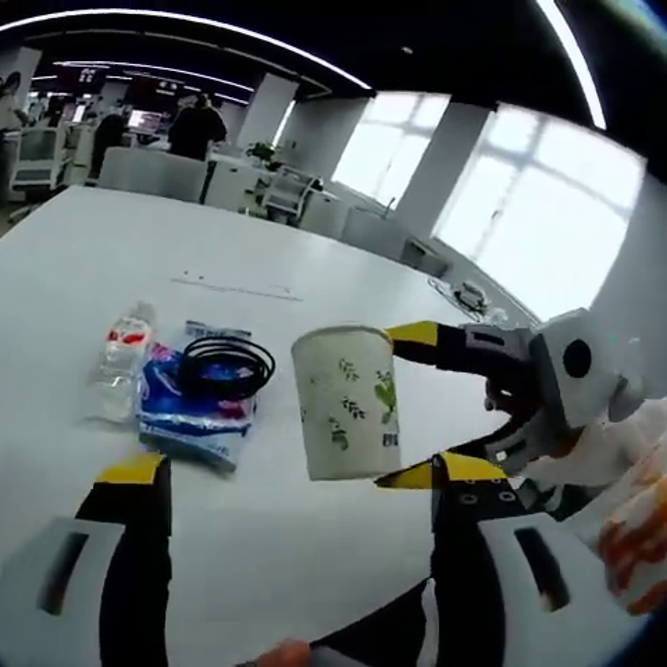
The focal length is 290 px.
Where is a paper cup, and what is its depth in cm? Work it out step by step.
Location: (341, 361)
Opposite edges: (301, 407), (394, 397)
Size in the image = sqrt((394 - 301)^2 + (407 - 397)^2) = 94 px
Real size ≈ 5.1 cm
Distance from the camera = focal length * real size / size in the image = 290 * 5.1 / 94 = 15.7 cm
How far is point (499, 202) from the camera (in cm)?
203.6
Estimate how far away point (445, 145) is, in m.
2.456
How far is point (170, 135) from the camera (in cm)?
204.8
